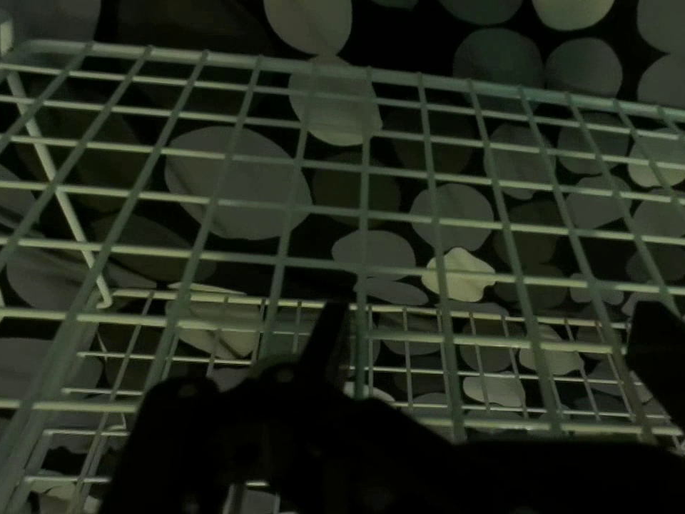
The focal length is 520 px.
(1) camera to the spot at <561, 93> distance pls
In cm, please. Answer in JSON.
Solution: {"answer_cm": 27.0}
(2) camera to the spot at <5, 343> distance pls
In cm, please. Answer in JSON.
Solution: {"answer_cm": 42.6}
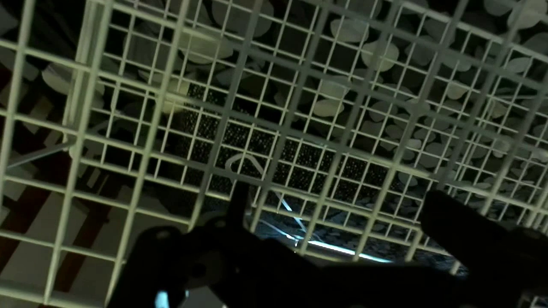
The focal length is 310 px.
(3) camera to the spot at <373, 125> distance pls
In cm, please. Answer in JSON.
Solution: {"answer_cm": 46.2}
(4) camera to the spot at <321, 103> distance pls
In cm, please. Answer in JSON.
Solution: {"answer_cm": 45.4}
